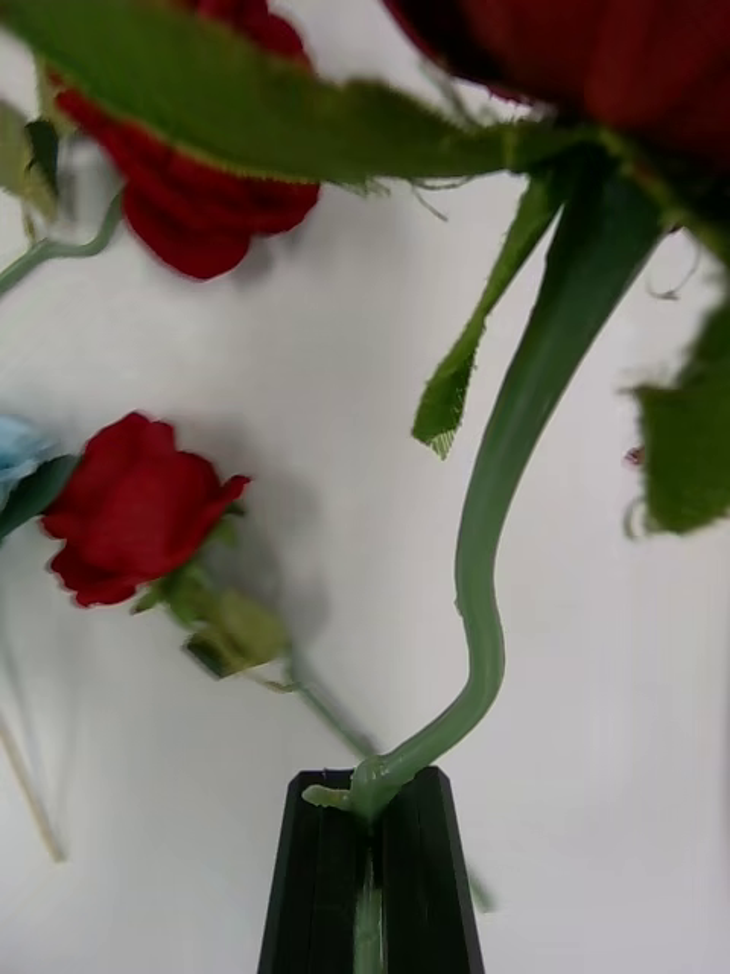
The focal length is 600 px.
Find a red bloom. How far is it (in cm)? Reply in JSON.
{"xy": [130, 506], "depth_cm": 23.5}
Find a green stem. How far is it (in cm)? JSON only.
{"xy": [37, 254], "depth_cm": 27.3}
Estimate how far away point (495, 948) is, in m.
0.324
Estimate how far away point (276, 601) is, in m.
0.296
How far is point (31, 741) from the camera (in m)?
0.349
